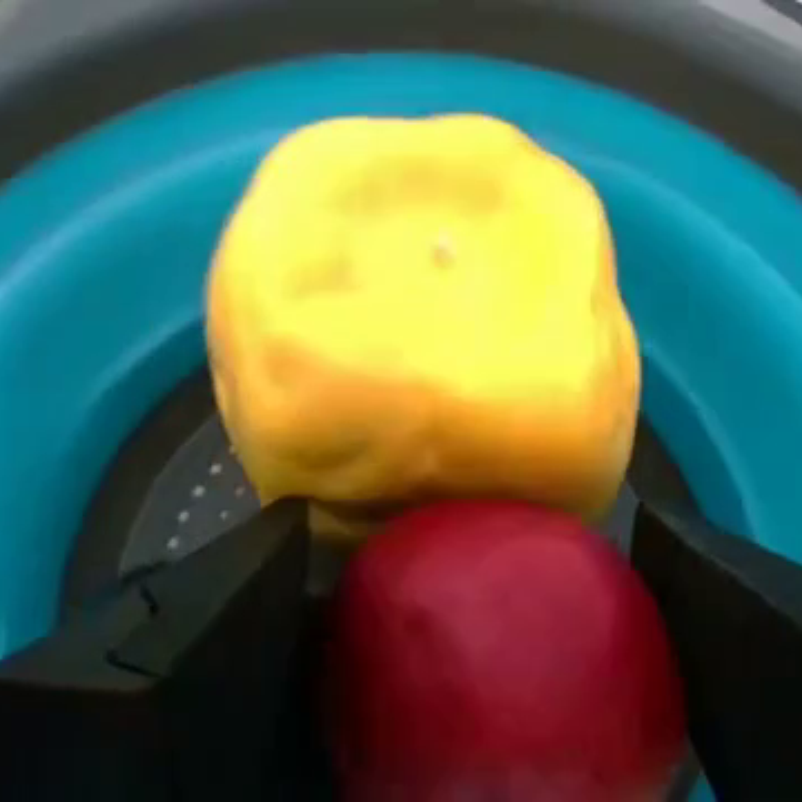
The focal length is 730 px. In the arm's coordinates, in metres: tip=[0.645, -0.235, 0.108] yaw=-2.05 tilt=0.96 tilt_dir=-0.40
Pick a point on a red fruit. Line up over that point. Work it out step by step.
Red fruit: at (504, 651)
Spot straight below the gripper: (473, 526)
Gap right in the image ≈ 0.003 m
Gap up in the image ≈ -0.023 m
Image right, in the arm's axes = (cos(yaw), sin(yaw)) = (cos(-2.05), sin(-2.05)) = (-0.461, -0.887)
Image up, in the arm's axes = (-sin(yaw), cos(yaw)) = (0.887, -0.461)
Move = gap right · image right + gap up · image up = 0.003 · (-0.461, -0.887) + (-0.023) · (0.887, -0.461) = (-0.022, 0.008) m
Goal = tip + move = (0.645, -0.235) + (-0.022, 0.008) = (0.623, -0.227) m
Length of the move = √((-0.022)² + 0.008²) = 0.023 m
Lined up before the move (within 0.02 m)? 0.023 ≥ 0.02, so no
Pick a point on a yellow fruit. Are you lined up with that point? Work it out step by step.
Yellow fruit: at (426, 310)
Spot straight below the gripper: (473, 526)
Gap right in the image ≈ -0.004 m
Gap up in the image ≈ 0.018 m
Image right, in the arm's axes = (cos(yaw), sin(yaw)) = (cos(-2.05), sin(-2.05)) = (-0.461, -0.887)
Image up, in the arm's axes = (-sin(yaw), cos(yaw)) = (0.887, -0.461)
Move = gap right · image right + gap up · image up = -0.004 · (-0.461, -0.887) + 0.018 · (0.887, -0.461) = (0.018, -0.005) m
Goal = tip + move = (0.645, -0.235) + (0.018, -0.005) = (0.663, -0.240) m
Length of the move = √(0.018² + (-0.005)²) = 0.019 m
Lined up (within 0.02 m)? 0.019 < 0.02, so yes
